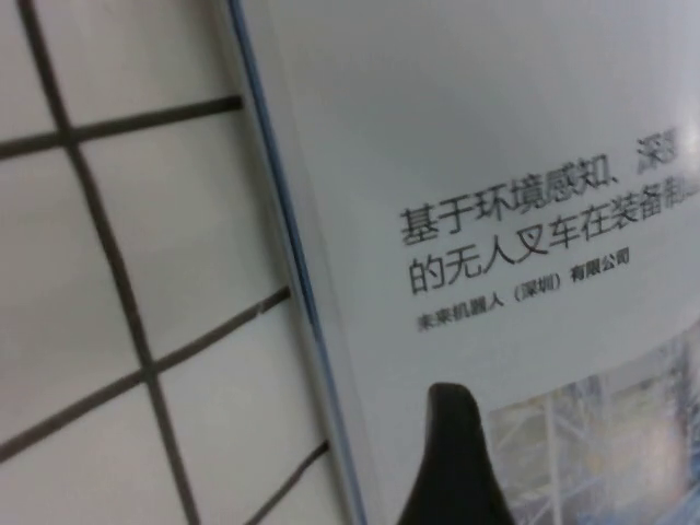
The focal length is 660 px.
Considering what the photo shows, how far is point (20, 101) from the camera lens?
11.6cm

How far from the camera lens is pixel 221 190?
0.509ft

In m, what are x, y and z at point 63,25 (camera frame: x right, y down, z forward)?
(-0.051, -0.044, 0.120)

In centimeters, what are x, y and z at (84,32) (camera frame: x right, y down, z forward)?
(-4.8, -4.4, 12.4)

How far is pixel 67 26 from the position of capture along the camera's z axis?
0.396ft

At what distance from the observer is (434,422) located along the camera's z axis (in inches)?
3.80

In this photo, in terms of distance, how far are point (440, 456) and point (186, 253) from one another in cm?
8.3

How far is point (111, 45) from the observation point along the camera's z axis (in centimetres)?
12.8

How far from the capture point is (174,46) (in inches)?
5.51

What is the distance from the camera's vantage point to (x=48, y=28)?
119mm

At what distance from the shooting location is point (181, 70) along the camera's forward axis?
0.142 metres

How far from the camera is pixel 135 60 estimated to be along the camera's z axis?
132mm

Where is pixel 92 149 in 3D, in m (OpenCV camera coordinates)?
(-0.049, -0.024, 0.129)
